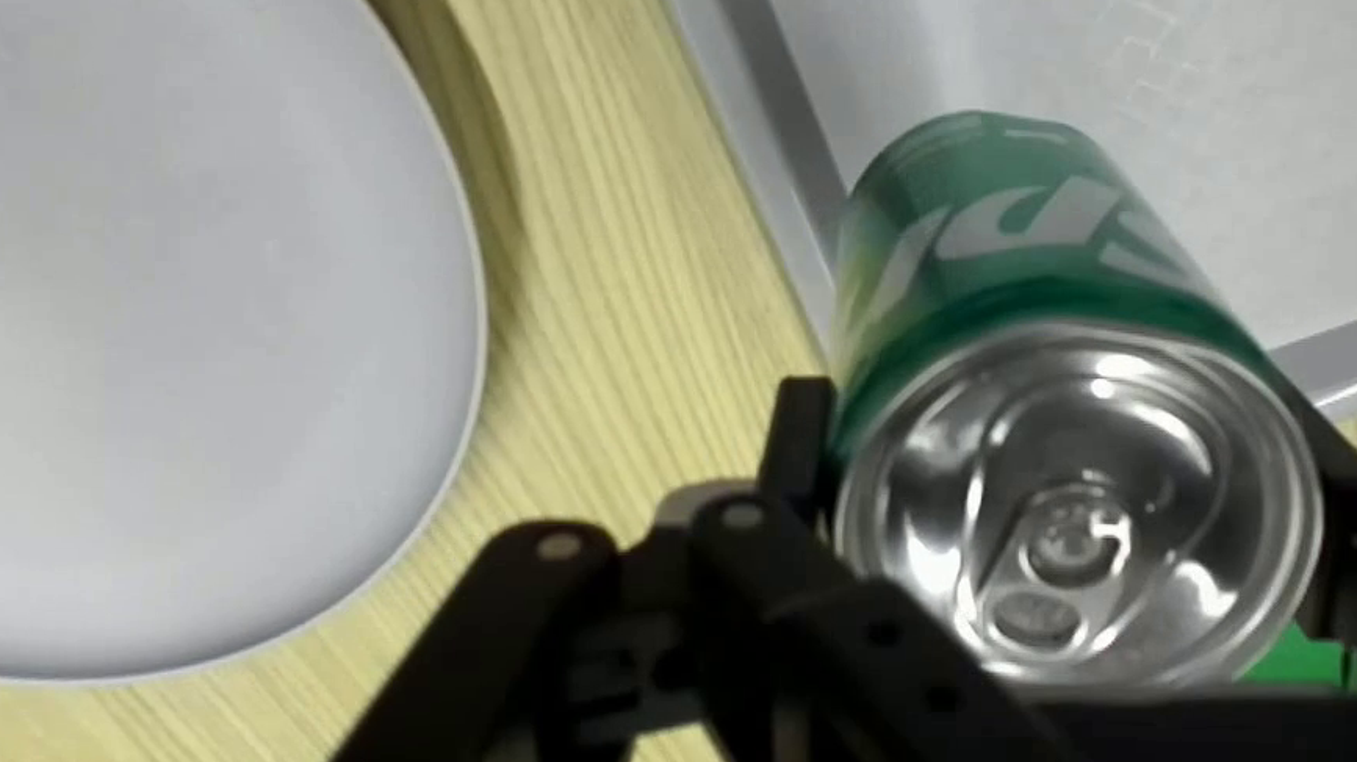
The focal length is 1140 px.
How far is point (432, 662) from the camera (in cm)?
9.8
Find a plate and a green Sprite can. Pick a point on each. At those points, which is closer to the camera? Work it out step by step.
Plate: pixel (149, 287), depth ≈ 29.4 cm
Green Sprite can: pixel (1080, 490), depth ≈ 13.9 cm
Depths: 13.9 < 29.4
Closer: green Sprite can
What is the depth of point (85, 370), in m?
0.304
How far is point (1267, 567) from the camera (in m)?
0.138
